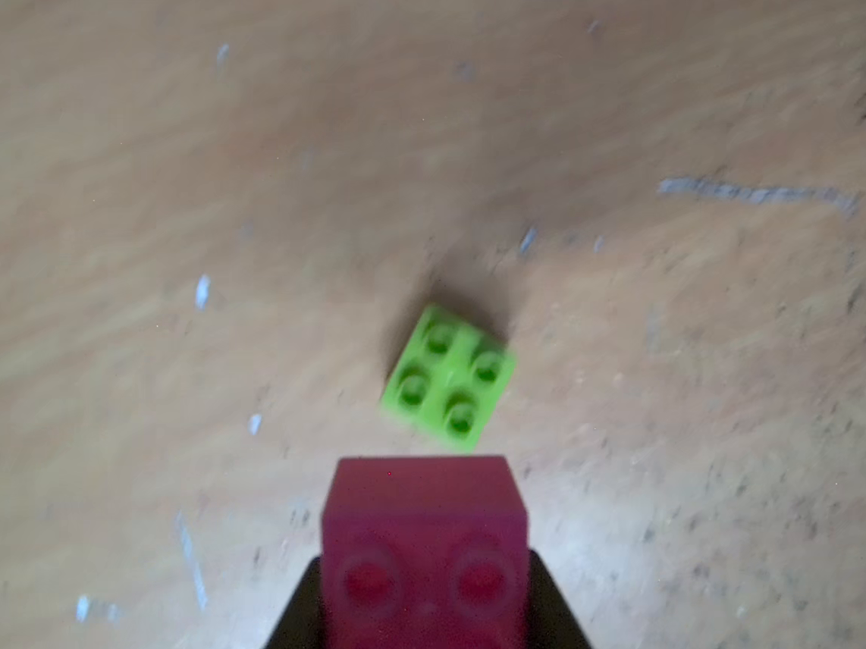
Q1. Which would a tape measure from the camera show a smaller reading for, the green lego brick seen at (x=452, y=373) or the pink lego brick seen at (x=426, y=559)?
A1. the pink lego brick

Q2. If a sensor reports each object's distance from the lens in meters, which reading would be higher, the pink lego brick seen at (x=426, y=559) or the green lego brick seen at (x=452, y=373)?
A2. the green lego brick

